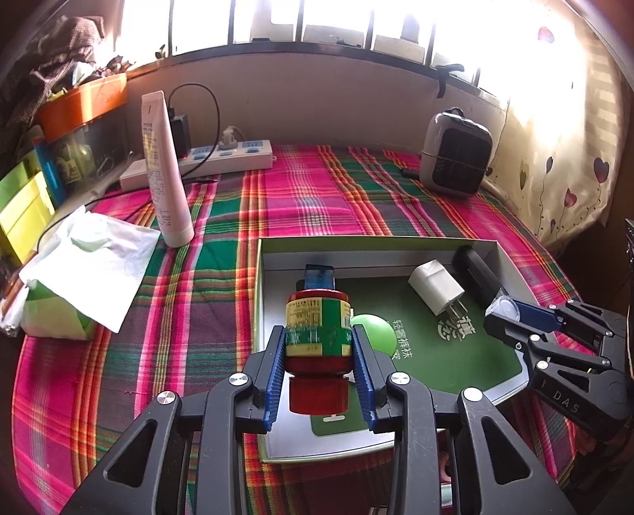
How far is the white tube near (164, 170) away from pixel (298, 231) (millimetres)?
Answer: approx. 140 mm
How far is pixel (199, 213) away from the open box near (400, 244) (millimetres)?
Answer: approx. 216 mm
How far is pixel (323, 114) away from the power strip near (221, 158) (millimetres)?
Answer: approx. 250 mm
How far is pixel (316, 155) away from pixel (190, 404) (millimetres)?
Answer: approx. 420 mm
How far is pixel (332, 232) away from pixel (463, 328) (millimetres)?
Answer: approx. 156 mm
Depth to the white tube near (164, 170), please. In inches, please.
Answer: approx. 6.1 in
